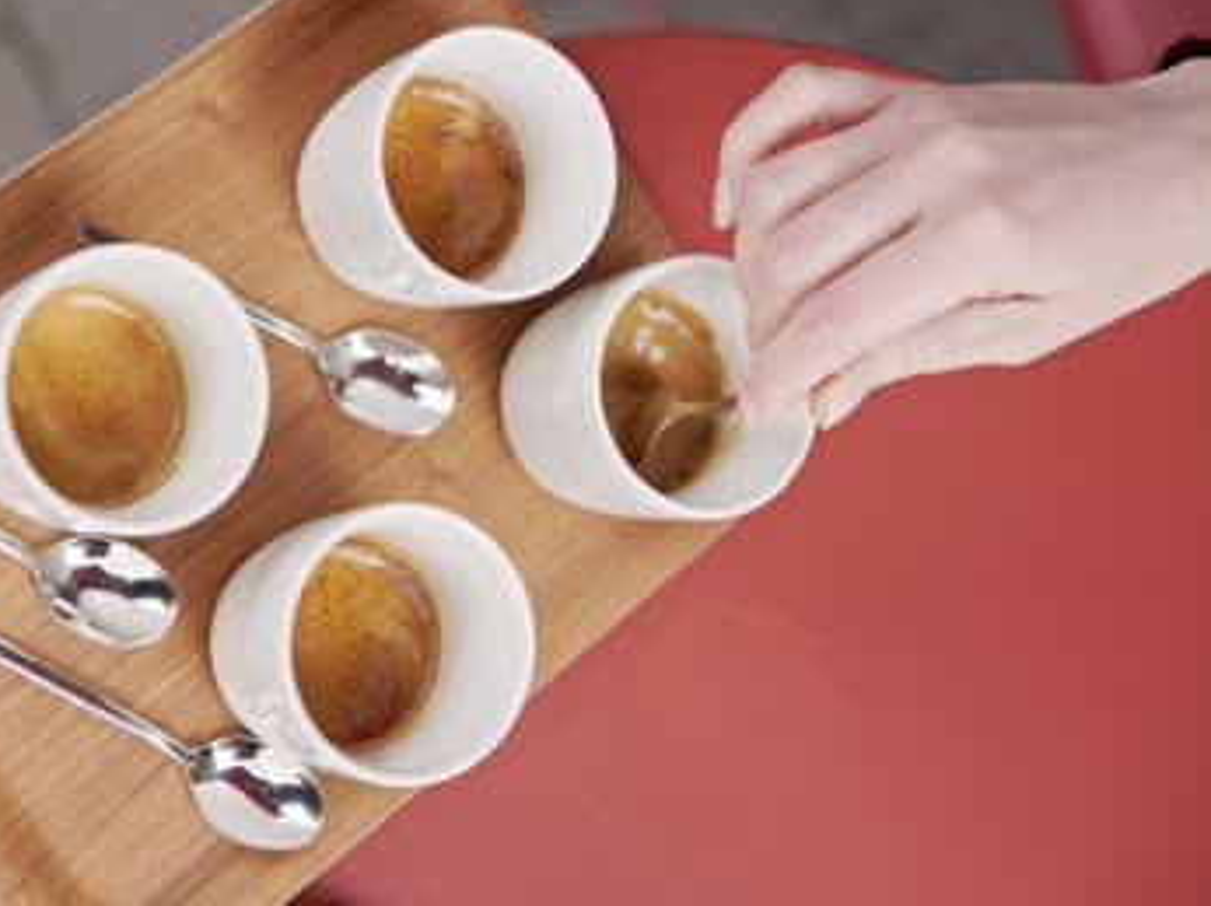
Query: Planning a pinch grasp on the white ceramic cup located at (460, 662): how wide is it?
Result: 6.8 cm.
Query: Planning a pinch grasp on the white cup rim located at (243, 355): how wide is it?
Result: 6.8 cm.
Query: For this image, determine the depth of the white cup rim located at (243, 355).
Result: 66.0 cm.
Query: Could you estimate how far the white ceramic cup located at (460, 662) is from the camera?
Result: 68.7 cm.
